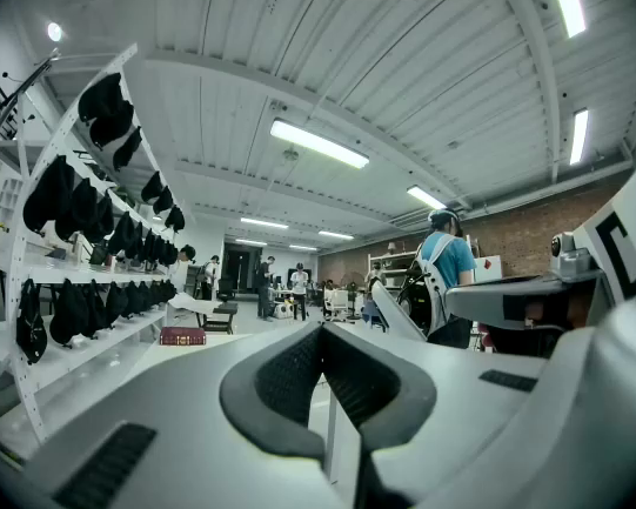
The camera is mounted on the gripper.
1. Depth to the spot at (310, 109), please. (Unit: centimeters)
140 centimetres.
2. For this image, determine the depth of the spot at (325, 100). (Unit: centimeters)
142 centimetres.
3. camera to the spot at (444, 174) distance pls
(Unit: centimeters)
255 centimetres.
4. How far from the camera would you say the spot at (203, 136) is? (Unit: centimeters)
193 centimetres.
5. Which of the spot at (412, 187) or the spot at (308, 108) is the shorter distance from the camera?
The spot at (308, 108).
